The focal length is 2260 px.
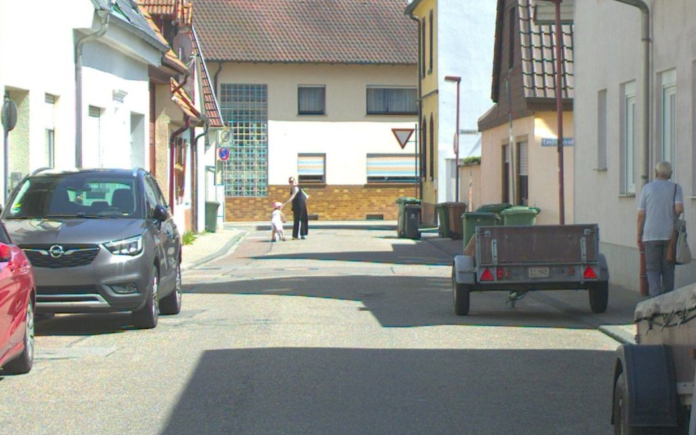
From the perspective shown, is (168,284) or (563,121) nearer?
(168,284)

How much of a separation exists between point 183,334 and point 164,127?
24.4m

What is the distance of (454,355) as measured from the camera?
18877 mm

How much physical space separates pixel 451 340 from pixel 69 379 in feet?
15.5

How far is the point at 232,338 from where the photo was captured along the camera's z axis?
2089 cm

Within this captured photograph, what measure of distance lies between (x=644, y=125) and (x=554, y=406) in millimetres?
15839

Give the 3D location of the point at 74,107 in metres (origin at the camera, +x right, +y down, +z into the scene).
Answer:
(-4.21, -1.68, 34.75)

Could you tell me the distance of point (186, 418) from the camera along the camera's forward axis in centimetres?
1413

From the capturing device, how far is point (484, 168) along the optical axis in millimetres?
61370

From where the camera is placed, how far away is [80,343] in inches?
808

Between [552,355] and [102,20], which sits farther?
[102,20]

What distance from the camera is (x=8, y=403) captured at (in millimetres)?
14810

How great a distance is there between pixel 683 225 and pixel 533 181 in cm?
1944

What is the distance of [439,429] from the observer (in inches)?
529

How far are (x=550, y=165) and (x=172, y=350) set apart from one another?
24240 mm

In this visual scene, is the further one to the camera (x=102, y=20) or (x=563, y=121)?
(x=563, y=121)

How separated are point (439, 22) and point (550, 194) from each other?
37.4 m

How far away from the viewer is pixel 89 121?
35670mm

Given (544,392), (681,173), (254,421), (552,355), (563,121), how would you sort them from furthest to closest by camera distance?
(563,121) > (681,173) > (552,355) > (544,392) > (254,421)

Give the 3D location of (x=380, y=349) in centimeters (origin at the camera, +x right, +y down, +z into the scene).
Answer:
(28, 113, 1948)

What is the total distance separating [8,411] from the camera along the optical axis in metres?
14.8

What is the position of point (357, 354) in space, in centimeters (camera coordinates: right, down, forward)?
(8, 113, 1896)

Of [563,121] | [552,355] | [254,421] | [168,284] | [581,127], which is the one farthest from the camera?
[563,121]
